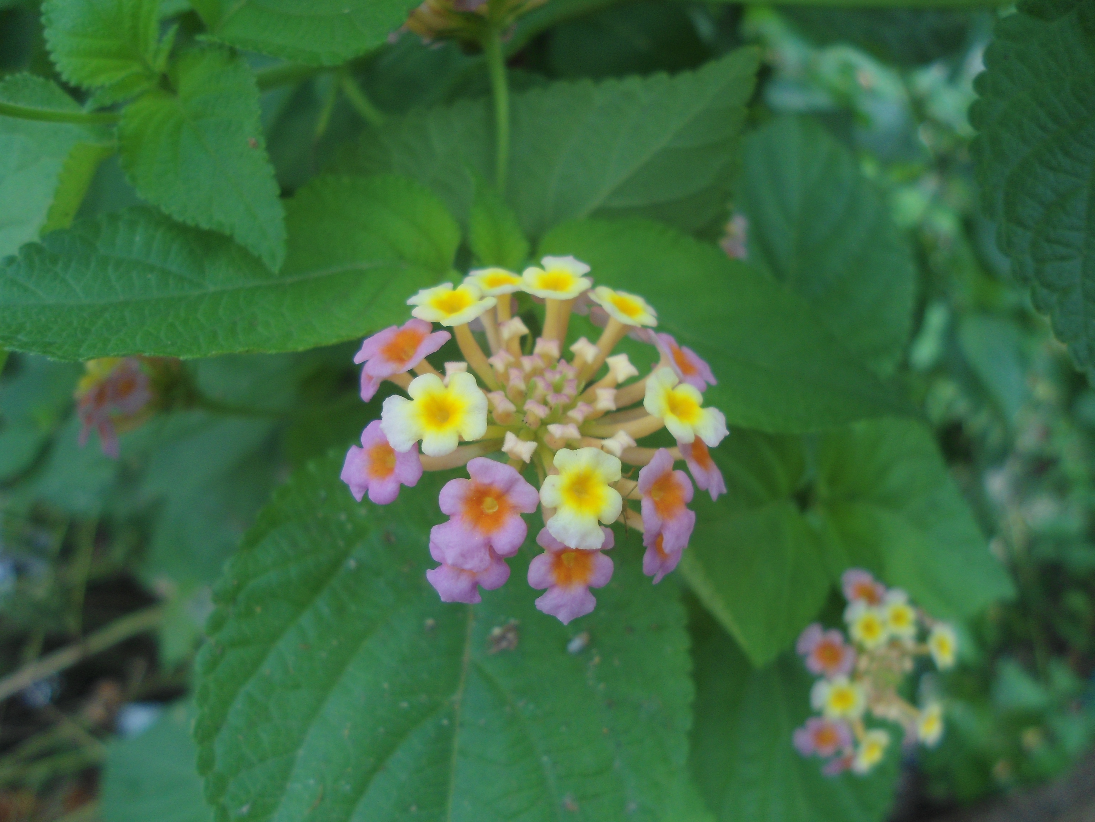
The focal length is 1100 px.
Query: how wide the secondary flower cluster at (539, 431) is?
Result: 30 millimetres
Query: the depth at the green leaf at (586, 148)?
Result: 113 millimetres
